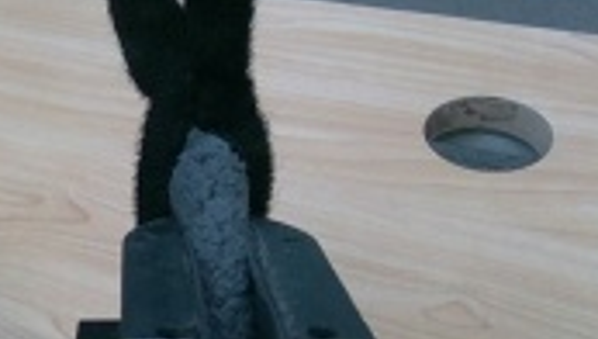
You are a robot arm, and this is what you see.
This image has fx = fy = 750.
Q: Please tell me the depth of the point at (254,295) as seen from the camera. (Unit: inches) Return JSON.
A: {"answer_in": 3.6}
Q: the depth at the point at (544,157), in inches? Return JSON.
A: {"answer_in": 12.9}
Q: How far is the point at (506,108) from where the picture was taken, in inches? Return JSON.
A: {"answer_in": 13.7}
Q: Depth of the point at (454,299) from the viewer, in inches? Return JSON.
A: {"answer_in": 10.6}
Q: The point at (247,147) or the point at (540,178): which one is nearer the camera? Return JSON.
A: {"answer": "point at (247,147)"}
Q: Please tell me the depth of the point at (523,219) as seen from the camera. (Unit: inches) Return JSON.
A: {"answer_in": 11.7}
